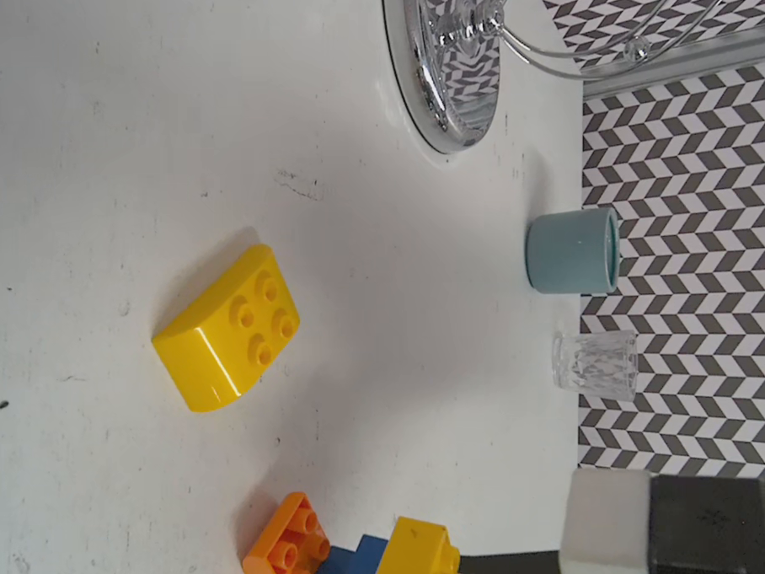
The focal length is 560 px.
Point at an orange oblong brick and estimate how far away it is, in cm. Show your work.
Position in the image: (287, 555)
Opposite edges: (242, 564), (314, 573)
Size in pixels = √((314 - 242)² + (573 - 564)²) = 73 px
Actual size ≈ 3.2 cm
Depth = focal length × actual size / size in pixels = 560 × 3.2 / 73 = 24.5 cm
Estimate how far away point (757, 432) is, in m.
0.664
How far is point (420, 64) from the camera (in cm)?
34.5
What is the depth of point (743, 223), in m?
0.688
